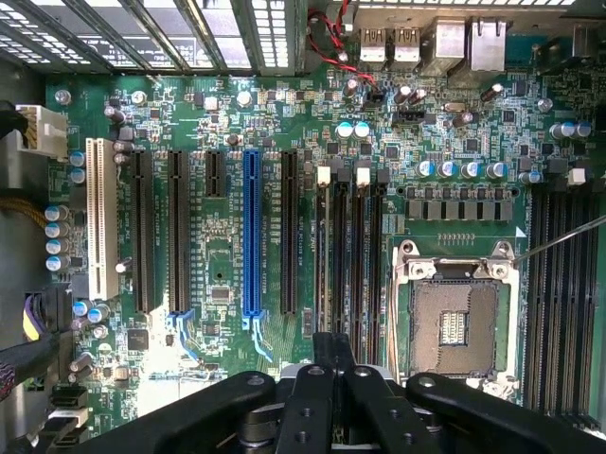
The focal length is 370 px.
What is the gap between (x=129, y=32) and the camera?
0.521 feet

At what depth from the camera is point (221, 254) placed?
0.21 meters

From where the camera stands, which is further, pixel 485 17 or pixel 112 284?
pixel 112 284

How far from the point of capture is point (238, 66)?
0.641 ft

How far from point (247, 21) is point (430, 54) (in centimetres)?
9.6

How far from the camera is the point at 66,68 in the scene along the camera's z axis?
0.647 ft

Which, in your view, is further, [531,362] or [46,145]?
[531,362]

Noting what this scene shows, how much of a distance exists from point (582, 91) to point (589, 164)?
0.04 m

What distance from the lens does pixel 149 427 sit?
0.08 metres

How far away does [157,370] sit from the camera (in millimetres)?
215

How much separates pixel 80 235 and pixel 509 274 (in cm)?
24.6

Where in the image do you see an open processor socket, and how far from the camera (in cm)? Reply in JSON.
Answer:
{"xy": [454, 323], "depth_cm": 21.4}

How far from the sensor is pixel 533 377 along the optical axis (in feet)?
0.71

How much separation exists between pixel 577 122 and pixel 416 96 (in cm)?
9.7

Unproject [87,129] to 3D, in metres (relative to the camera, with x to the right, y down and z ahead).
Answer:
(-0.119, -0.057, 0.205)

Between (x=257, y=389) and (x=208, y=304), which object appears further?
(x=208, y=304)

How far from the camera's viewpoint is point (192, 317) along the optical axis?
21.4cm

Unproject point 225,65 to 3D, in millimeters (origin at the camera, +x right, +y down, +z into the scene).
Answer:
(-40, -87, 194)
